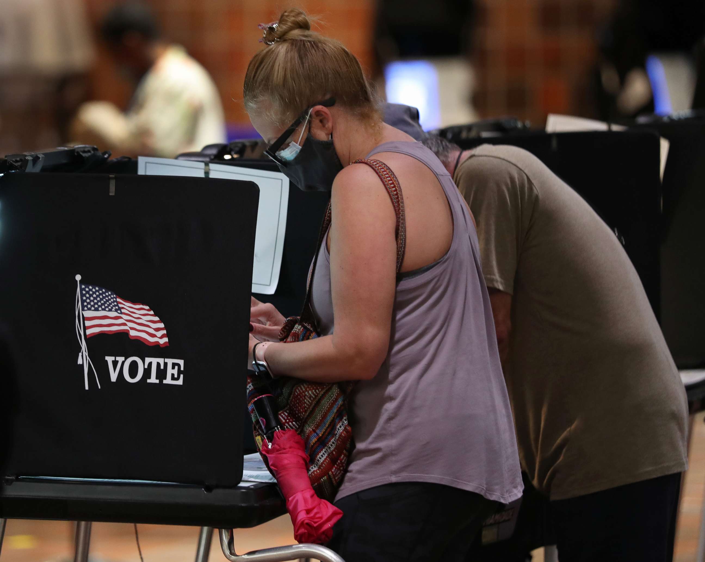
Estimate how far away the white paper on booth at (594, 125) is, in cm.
922.0
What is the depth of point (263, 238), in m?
8.578
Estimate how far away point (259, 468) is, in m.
8.211
